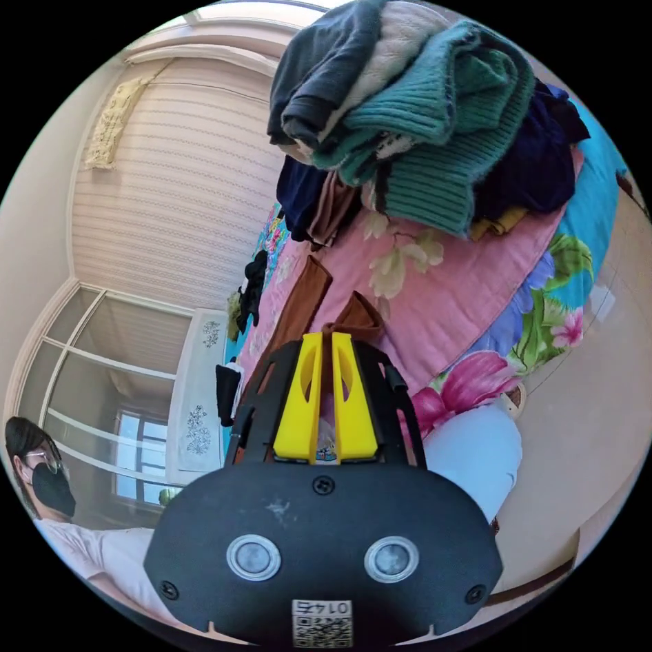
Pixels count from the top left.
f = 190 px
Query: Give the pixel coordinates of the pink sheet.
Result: (433,298)
